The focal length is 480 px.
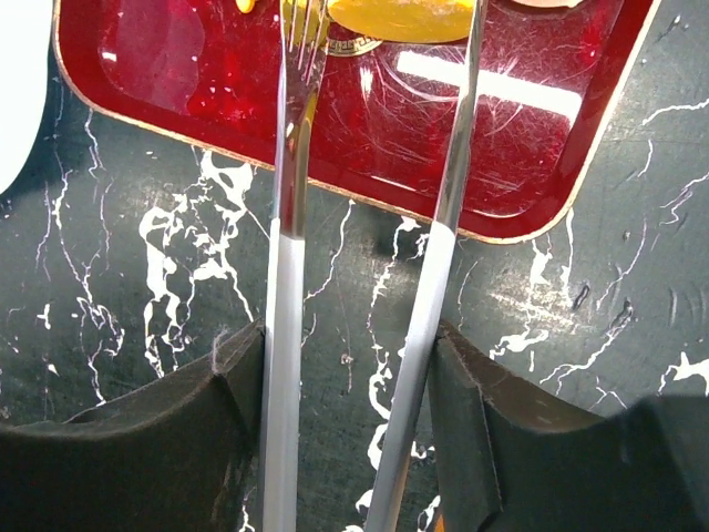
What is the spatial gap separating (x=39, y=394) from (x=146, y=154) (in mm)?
177

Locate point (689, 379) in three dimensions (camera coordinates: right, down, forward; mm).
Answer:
(162, 55, 222)

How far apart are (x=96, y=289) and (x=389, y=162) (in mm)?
183

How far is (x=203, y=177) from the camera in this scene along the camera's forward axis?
247 mm

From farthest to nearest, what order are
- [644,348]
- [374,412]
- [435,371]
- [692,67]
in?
[644,348] > [692,67] > [435,371] > [374,412]

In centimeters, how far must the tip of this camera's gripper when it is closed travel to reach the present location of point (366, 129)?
10.8

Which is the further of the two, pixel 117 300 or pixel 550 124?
pixel 117 300

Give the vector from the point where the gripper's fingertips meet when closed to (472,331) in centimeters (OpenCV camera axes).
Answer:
(6.1, 1.4, 8.9)

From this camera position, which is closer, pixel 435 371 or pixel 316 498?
pixel 316 498

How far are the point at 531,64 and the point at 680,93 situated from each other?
0.063 metres

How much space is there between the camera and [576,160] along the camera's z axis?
0.196 m

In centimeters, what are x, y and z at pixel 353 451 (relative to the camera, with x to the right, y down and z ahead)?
(0.0, 10.6, 27.2)

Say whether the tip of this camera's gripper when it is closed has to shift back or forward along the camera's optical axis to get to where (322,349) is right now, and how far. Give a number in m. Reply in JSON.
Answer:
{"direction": "back", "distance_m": 0.037}

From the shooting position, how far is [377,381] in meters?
0.091

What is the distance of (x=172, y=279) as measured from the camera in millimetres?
267

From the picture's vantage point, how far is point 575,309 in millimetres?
225

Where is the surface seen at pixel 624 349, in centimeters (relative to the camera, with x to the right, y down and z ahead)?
(13.0, 4.0, 22.5)

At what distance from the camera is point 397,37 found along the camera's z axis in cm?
18.8

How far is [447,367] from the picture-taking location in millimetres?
108

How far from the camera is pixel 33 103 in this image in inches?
9.25

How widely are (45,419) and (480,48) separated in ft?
0.672

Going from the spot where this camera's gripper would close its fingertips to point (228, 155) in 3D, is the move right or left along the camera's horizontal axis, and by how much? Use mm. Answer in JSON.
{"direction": "left", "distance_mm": 61}

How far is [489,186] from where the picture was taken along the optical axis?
0.215 metres

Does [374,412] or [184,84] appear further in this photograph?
[184,84]

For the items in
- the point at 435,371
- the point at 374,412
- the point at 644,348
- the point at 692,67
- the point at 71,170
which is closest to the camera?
the point at 374,412

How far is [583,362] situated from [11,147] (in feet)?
1.002

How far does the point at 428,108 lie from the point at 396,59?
0.082 feet
